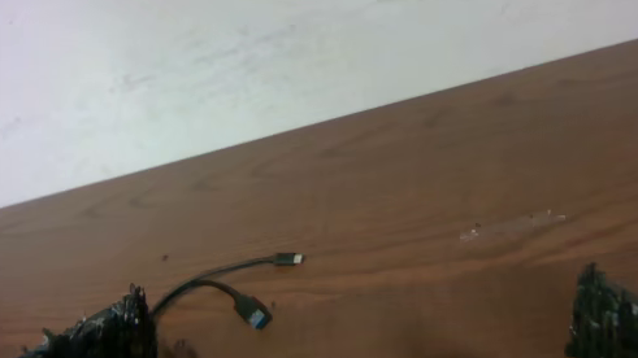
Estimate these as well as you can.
pixel <120, 184> depth estimate - 72.1 cm.
pixel <347, 187> camera distance - 46.2 cm.
viewer distance to pixel <546, 345> - 23.9 cm.
front-most of pixel <356, 293>, pixel <164, 326> - Pixel <356, 293>.
depth of pixel <122, 156> - 73.1 cm.
distance camera to pixel <205, 273> - 42.8 cm.
pixel <347, 187> to pixel <356, 293> dist - 15.5 cm.
